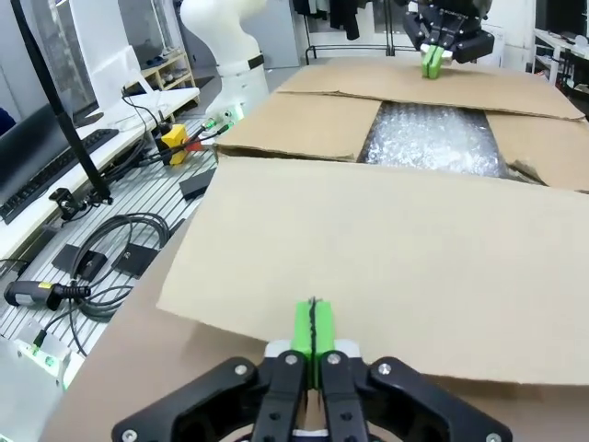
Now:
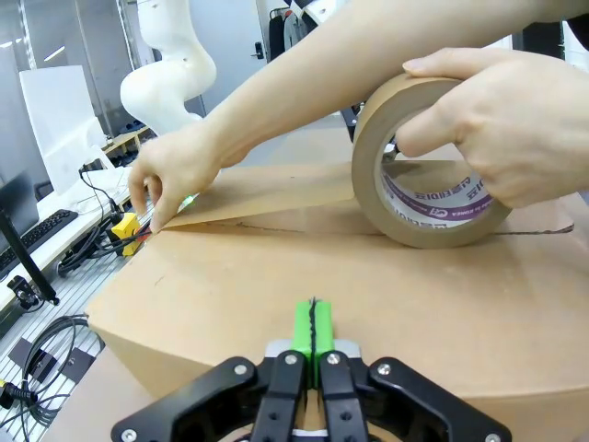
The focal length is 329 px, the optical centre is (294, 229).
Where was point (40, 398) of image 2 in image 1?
[93, 293]
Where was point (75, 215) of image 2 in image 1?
[116, 132]
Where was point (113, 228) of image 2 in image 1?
[163, 137]
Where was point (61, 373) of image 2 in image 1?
[114, 269]
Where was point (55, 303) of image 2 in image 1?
[109, 202]
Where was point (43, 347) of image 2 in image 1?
[93, 247]
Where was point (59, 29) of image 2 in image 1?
out of view
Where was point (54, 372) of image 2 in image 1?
[106, 269]
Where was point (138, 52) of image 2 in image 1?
out of view
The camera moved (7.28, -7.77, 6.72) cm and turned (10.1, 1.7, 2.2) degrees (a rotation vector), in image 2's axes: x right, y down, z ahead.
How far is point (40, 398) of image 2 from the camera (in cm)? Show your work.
Match in image 1: (93, 293)
Lens distortion: too large to triangulate
Depth ~ 39.0 cm
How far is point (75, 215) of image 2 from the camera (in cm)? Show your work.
Match in image 1: (116, 132)
Lens distortion: too large to triangulate
Depth ~ 83.2 cm
